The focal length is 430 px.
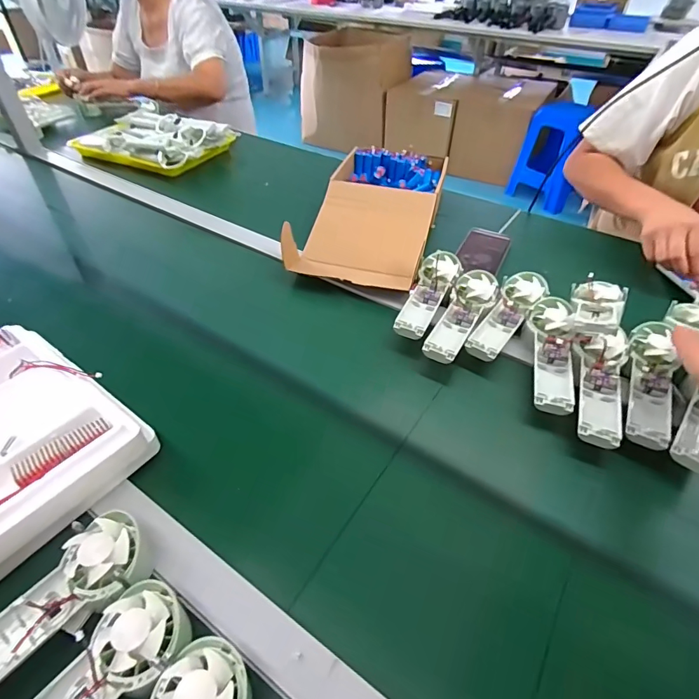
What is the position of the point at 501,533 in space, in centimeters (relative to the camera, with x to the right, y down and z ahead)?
(17.0, 20.7, 48.4)

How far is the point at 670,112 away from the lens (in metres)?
0.688

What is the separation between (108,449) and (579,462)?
0.486 m

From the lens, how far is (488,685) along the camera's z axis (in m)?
0.430

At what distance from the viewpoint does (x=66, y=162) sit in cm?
108.7

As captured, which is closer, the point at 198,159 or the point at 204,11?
the point at 198,159

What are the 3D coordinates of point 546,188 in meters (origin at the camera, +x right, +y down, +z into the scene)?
(1.002, -0.821, 2.194)

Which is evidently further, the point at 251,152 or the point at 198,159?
the point at 251,152

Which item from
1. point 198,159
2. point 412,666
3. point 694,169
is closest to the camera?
point 412,666

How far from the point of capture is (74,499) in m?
0.384

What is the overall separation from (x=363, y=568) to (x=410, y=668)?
0.105 metres

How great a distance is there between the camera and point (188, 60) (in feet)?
3.961

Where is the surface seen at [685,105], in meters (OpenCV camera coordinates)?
(0.524, -0.381, 0.672)

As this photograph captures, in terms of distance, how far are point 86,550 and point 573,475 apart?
0.477m

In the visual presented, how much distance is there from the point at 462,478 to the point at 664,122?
66.9 cm

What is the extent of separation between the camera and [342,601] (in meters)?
0.479

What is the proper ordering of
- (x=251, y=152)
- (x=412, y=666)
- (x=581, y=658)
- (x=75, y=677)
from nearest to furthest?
(x=75, y=677) < (x=581, y=658) < (x=412, y=666) < (x=251, y=152)

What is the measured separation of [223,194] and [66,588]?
1030 millimetres

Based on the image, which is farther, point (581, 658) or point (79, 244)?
point (79, 244)

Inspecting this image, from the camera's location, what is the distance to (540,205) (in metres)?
2.223

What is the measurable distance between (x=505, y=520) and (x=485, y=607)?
93 millimetres

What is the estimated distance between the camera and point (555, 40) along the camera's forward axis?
218.9 cm

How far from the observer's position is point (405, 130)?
8.220 ft
